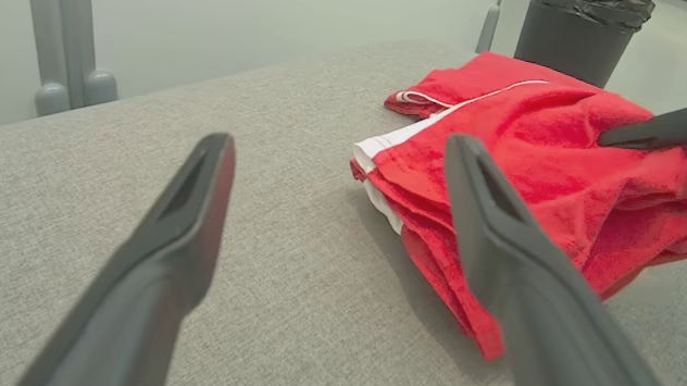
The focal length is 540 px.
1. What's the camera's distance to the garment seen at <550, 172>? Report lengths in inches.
11.3
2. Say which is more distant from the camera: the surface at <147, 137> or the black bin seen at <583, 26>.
black bin seen at <583, 26>
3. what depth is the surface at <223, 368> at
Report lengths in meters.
0.249
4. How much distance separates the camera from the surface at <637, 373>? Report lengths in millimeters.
67
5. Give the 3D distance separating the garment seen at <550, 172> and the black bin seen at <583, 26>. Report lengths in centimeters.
105.2
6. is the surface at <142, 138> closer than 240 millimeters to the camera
No
